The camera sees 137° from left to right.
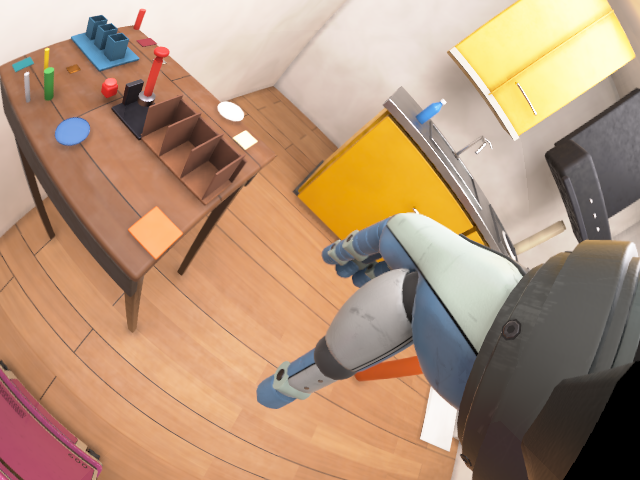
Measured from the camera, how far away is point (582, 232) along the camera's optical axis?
1.118 m

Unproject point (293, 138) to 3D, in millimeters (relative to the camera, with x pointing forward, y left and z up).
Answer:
(2053, 215, 823)

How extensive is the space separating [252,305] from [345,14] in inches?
88.49

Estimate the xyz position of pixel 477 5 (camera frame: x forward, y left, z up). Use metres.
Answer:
(1.195, -1.181, 1.758)

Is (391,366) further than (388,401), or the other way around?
(388,401)

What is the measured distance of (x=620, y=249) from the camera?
2.5cm

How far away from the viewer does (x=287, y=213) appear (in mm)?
1652

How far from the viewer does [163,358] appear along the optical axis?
2.836 feet

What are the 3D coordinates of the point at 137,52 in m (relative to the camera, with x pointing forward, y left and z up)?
(0.414, 0.430, 0.442)

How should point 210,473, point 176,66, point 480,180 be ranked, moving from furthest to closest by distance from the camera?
point 480,180
point 210,473
point 176,66

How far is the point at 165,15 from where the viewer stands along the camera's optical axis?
0.613m

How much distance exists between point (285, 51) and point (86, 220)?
6.833 ft

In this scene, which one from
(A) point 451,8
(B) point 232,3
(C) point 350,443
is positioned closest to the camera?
(B) point 232,3

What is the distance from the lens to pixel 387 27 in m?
1.593

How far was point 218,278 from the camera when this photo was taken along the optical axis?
1.183 meters

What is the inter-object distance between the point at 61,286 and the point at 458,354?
1231mm

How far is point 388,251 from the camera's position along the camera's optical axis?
99mm

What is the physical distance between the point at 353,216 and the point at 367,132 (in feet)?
1.740

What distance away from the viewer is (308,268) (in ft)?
5.146

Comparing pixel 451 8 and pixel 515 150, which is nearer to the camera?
pixel 451 8

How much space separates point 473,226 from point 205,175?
150.9cm

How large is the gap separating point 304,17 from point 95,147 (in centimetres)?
181.3

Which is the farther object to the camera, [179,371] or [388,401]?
[388,401]
